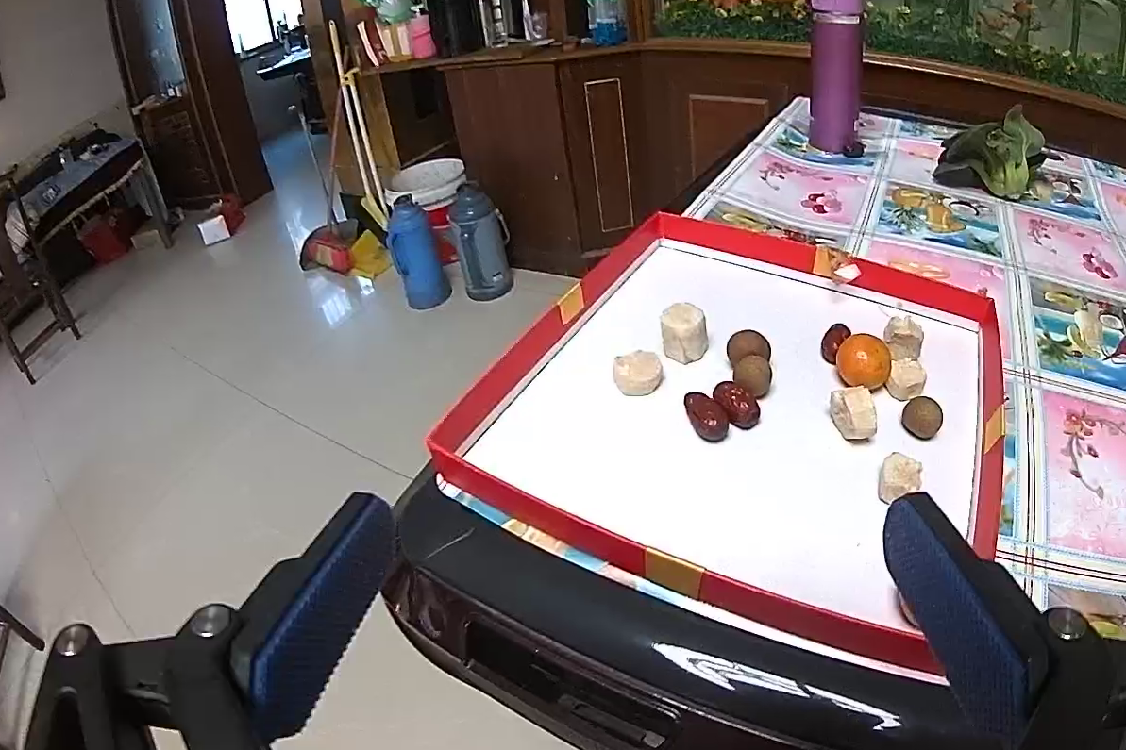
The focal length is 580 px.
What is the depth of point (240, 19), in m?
3.561
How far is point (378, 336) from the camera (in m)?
1.685
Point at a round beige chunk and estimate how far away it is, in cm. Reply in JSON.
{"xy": [681, 323], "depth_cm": 32.6}
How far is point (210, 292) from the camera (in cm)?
203.3
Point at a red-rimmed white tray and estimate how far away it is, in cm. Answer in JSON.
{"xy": [765, 523], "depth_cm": 25.0}
